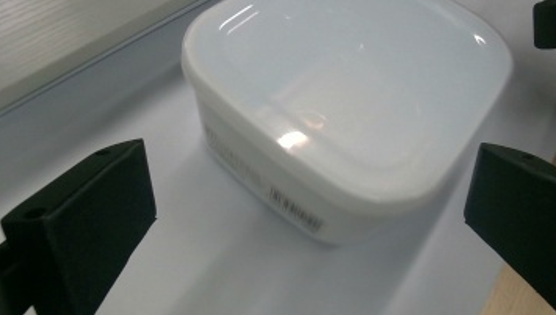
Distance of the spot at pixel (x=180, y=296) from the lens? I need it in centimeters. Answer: The depth of the spot at pixel (x=180, y=296) is 14.2cm.
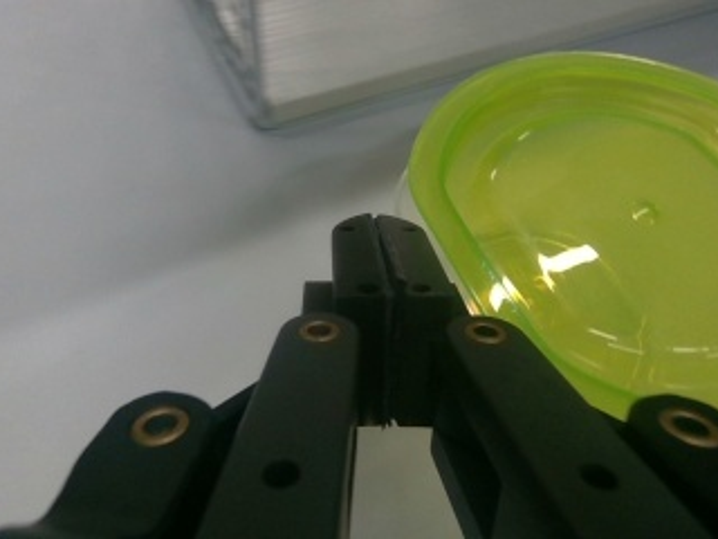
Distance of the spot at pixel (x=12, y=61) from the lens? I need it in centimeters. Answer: The depth of the spot at pixel (x=12, y=61) is 19.4cm.
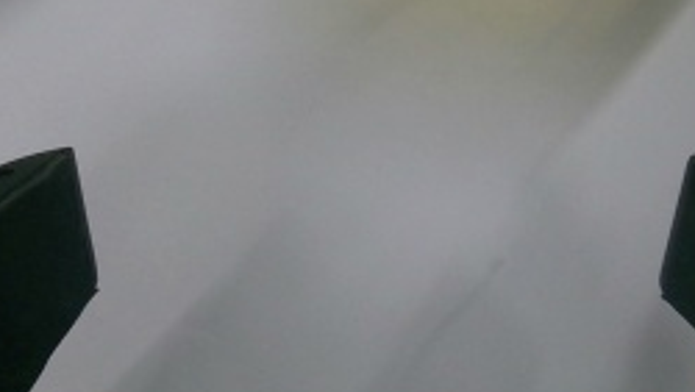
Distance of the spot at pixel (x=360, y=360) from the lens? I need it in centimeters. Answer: The depth of the spot at pixel (x=360, y=360) is 11.5cm.
